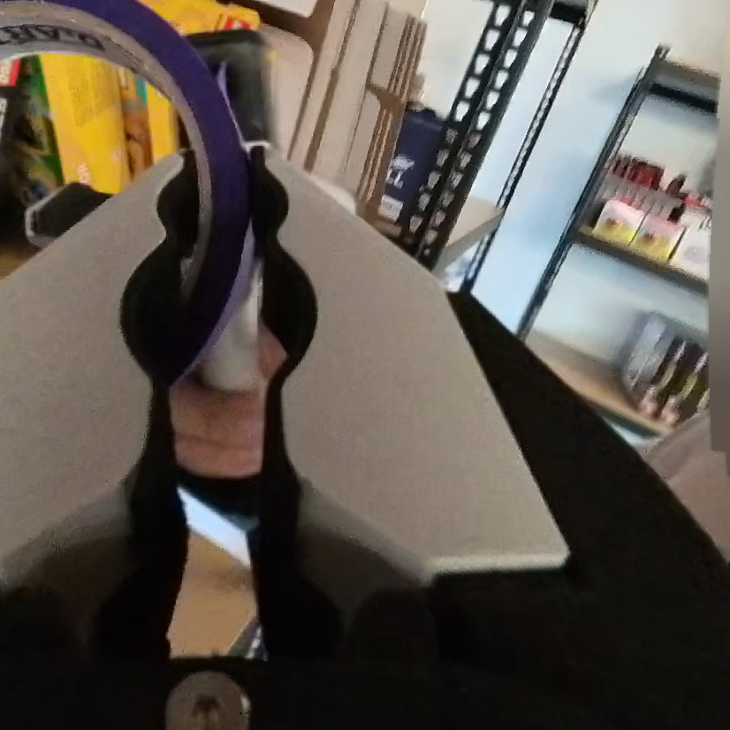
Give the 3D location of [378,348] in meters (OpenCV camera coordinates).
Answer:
(0.001, -0.003, 0.089)

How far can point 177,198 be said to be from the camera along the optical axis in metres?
0.112

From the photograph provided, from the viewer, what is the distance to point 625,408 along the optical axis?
9.098ft

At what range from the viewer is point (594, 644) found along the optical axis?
6.8 cm

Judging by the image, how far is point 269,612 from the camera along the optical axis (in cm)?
18.1

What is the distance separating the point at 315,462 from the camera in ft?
0.250

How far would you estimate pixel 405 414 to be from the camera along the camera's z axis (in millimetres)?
82

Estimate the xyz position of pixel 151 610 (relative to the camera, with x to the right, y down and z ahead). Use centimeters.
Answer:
(-5.3, 5.7, 17.9)

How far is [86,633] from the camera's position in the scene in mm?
79

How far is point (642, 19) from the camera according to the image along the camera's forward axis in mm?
2868

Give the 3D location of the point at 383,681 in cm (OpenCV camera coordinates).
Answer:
(0.0, 2.2, 5.9)

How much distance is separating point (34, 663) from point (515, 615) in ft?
0.128

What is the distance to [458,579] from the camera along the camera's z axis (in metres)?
0.070
